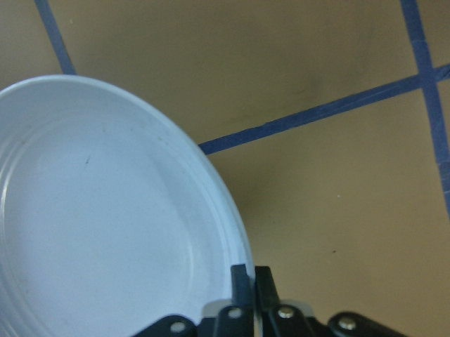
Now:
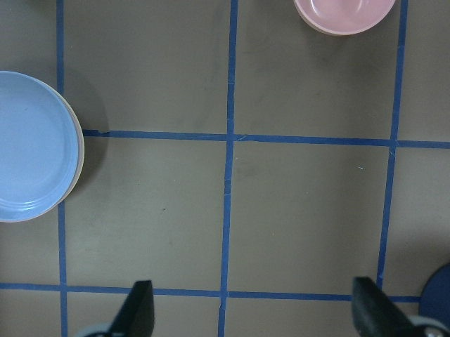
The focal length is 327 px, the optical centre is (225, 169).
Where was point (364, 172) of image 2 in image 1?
out of view
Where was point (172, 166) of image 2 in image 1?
[326, 171]
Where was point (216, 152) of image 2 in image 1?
[406, 117]
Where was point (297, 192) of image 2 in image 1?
out of view
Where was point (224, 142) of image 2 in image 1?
[418, 92]
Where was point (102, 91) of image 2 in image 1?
[154, 82]
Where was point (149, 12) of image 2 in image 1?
out of view
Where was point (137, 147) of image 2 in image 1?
[250, 159]
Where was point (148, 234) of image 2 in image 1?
[318, 301]
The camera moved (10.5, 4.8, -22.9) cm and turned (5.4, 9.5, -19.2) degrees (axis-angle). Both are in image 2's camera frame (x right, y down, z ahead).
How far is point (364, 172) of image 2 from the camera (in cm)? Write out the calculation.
In image 1: out of view, so can't triangulate
Depth by eye ≈ 48.8 cm
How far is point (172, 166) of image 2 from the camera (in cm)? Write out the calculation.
In image 1: (326, 171)
Lens distortion: small
With the camera's turn undone = (326, 171) rotated by (-5.4, -9.5, 19.2) degrees = (259, 224)
Parallax in x = 259 - 172 = 87 px
Pixels from centre = 259 - 225 = 34 px
Depth = (focal length * move right - pixels from centre * move ahead) / parallax = (327 * 10.5 - 34 * (-22.9)) / 87 = (3433.5 - (-778.6)) / 87 = 4212.1 / 87 = 48.4 cm
